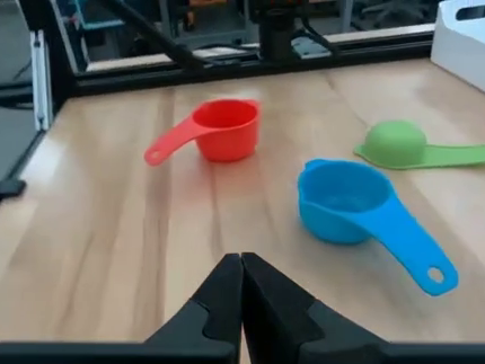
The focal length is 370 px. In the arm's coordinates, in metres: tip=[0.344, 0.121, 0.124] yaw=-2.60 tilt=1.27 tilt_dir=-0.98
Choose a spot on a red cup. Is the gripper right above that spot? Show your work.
Red cup: pixel (223, 130)
Going straight down, the gripper lands: below the picture
Error right in the picture ≈ -0.004 m
Error up in the picture ≈ 0.261 m
Picture right, in the arm's axes = (cos(yaw), sin(yaw)) = (cos(-2.60), sin(-2.60)) = (-0.857, -0.516)
Picture up, in the arm's axes = (-sin(yaw), cos(yaw)) = (0.516, -0.857)
Move = error right × picture right + error up × picture up = -0.004 × (-0.857, -0.516) + 0.261 × (0.516, -0.857) = (0.138, -0.222) m
New position = tip + move = (0.344, 0.121) + (0.138, -0.222) = (0.482, -0.101) m
Distance to move = √(0.138² + (-0.222)²) = 0.261 m
Lined up (within 0.02 m)? 0.261 ≥ 0.02, so no
